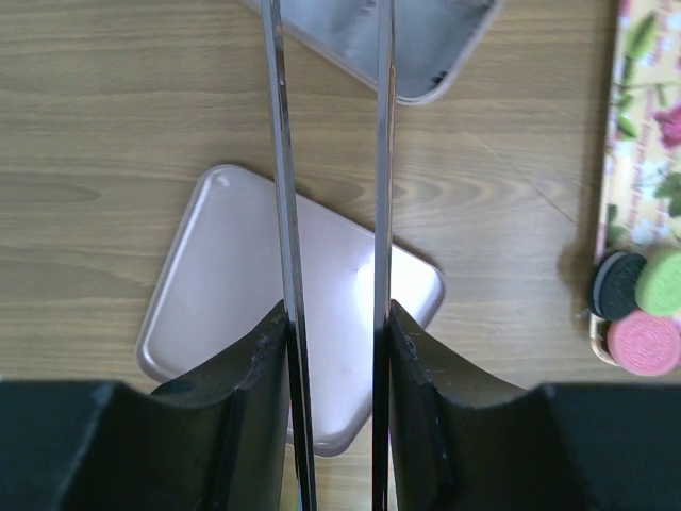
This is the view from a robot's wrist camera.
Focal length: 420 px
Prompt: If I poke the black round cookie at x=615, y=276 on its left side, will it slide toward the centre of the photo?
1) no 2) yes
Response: 1) no

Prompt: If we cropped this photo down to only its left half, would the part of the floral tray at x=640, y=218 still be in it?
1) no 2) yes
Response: 1) no

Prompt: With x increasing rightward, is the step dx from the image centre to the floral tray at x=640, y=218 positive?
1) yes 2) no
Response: 1) yes

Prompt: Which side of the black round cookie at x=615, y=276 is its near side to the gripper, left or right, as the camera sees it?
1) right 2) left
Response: 2) left

